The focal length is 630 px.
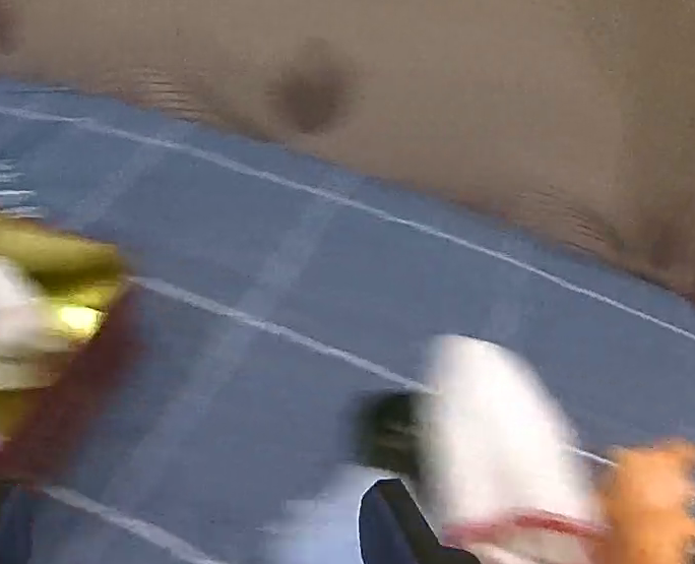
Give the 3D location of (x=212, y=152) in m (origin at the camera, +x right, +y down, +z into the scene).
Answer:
(-0.090, -0.089, 0.417)

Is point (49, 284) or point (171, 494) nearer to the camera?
point (171, 494)

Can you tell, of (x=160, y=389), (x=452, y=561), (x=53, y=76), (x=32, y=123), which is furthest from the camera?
(x=53, y=76)

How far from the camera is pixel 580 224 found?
16.15 inches

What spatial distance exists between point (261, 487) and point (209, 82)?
0.310 metres

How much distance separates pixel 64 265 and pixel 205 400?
0.090 meters

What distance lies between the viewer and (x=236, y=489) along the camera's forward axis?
0.235 m

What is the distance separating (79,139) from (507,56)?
0.295 metres

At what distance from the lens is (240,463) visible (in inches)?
9.61

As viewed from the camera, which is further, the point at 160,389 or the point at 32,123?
the point at 32,123

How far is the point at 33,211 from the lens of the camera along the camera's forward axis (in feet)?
1.124

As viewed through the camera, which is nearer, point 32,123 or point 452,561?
point 452,561

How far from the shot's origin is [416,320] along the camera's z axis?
0.332m

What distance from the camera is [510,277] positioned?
37.7cm

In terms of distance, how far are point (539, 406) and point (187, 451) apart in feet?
0.458

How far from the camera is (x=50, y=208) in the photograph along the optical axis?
13.68 inches

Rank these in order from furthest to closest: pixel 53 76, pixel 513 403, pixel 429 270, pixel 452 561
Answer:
pixel 53 76, pixel 429 270, pixel 513 403, pixel 452 561

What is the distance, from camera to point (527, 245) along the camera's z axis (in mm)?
407

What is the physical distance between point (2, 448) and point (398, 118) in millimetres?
324

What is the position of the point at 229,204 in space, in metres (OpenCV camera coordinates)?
(-0.072, -0.048, 0.378)

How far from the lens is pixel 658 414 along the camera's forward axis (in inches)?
12.37

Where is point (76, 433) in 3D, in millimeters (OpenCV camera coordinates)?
(-108, 61, 230)
